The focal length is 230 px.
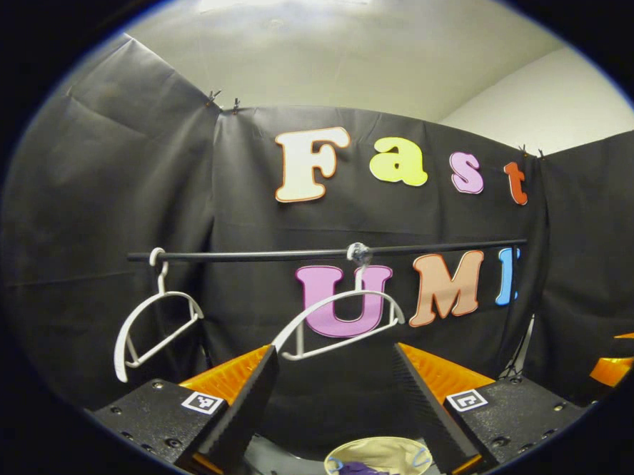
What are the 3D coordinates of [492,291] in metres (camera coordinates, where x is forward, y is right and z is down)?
(0.694, 0.699, 0.242)

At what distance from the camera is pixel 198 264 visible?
627mm

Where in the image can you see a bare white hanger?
(340, 317)

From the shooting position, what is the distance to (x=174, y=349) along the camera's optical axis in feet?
1.56

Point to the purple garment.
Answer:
[358, 473]

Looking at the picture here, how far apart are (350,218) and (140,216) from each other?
62.3 centimetres

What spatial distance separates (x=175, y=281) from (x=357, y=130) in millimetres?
863

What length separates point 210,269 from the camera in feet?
2.17

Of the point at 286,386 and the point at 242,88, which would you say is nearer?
the point at 286,386

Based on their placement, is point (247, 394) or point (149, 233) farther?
point (149, 233)

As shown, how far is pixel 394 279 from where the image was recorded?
707mm

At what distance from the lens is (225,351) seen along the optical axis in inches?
24.20

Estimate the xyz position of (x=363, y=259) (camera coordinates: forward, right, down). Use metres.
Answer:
(0.379, 0.079, 0.043)

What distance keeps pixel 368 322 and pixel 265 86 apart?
2383 millimetres

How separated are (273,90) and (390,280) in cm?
226.6

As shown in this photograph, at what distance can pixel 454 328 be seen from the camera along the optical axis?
678 mm

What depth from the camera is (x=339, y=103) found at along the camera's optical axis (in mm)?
2073

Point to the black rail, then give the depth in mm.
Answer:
(277,254), 353 mm

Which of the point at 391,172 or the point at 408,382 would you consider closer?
the point at 408,382

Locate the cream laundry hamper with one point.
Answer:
(389, 452)

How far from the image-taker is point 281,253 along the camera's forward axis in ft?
1.16
